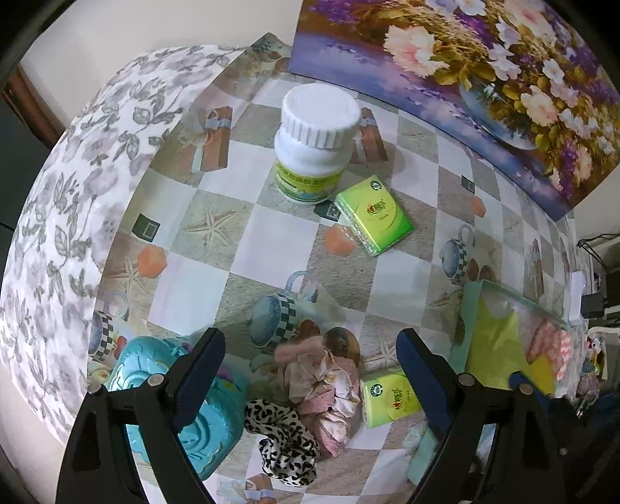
Find the distance between point (x=474, y=95) and the camera. In cm, please.
19.9
Guess how far point (x=390, y=156) is from the lens. In cm, please.
24.3
Checking: how far is point (x=339, y=80) from my camera right now in cm?
25.3
